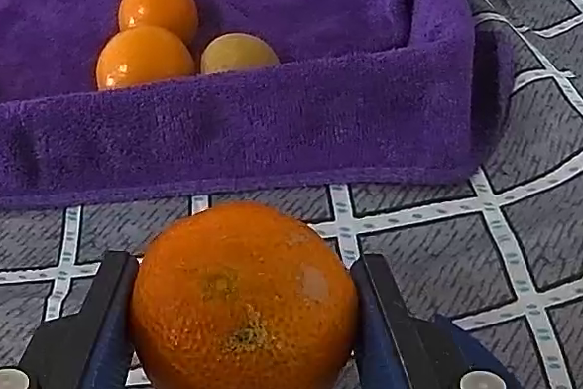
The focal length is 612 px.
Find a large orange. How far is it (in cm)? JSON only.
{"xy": [244, 315], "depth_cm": 9.4}
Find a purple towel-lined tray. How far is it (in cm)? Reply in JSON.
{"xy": [135, 144], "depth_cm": 17.9}
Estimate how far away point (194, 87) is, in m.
0.17
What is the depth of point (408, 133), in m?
0.17
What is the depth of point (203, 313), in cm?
9.5
